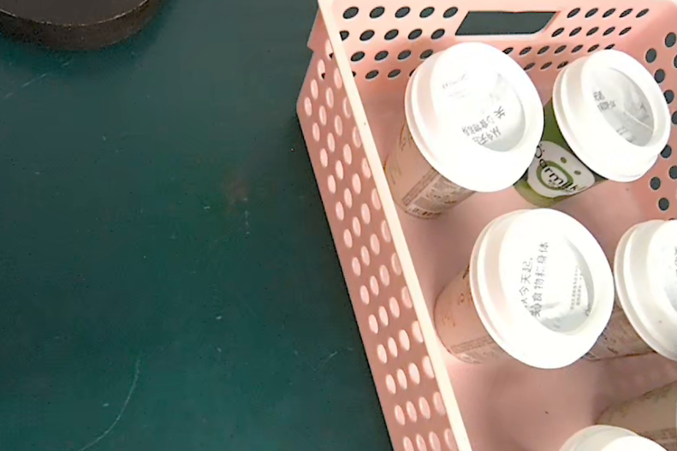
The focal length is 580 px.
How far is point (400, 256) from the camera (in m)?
0.236
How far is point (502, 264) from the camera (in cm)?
26.1
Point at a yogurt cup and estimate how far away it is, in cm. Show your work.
Position in the image: (473, 123)
Endpoints: (404, 117), (533, 153)
Apparent size = sqrt((533 - 404)**2 + (153 - 117)**2) = 134 px
Physical size ~ 6.5 cm
Distance = focal length * physical size / apparent size = 580 * 6.5 / 134 = 28.1 cm
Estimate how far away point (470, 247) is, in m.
0.345
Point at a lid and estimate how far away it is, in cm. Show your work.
Position in the image: (610, 109)
Endpoints: (583, 56), (642, 175)
Apparent size = sqrt((642 - 583)**2 + (175 - 56)**2) = 133 px
Physical size ~ 6.8 cm
Distance = focal length * physical size / apparent size = 580 * 6.8 / 133 = 29.7 cm
